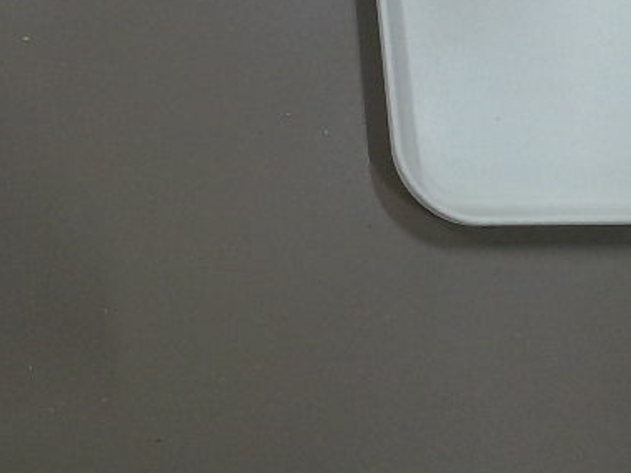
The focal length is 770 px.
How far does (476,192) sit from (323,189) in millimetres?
68

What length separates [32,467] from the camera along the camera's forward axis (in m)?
0.27

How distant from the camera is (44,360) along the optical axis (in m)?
0.28

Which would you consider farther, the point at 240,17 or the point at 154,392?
the point at 240,17

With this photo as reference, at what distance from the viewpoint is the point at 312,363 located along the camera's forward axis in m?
0.30

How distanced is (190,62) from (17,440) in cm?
16.0

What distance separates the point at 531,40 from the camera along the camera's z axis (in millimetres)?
363

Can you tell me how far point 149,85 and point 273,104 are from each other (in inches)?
2.05

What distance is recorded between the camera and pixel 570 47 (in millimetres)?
367

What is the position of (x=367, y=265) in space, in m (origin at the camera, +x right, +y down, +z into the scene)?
(0.021, 0.012, 0.316)

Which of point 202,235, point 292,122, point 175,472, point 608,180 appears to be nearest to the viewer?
point 175,472

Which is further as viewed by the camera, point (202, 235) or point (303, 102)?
point (303, 102)

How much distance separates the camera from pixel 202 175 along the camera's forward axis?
1.009ft

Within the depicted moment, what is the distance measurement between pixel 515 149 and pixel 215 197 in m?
0.14

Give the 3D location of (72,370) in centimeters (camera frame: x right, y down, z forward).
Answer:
(-8.7, 4.8, 27.8)

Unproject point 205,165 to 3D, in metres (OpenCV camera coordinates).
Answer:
(-0.044, -0.028, 0.309)

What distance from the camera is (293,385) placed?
0.30 meters

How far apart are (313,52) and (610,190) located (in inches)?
5.79

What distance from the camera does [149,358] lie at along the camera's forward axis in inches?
11.25

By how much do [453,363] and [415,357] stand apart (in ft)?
0.05

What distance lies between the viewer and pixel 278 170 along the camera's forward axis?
1.038 feet

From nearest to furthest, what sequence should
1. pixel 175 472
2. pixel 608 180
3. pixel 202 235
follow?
1. pixel 175 472
2. pixel 202 235
3. pixel 608 180
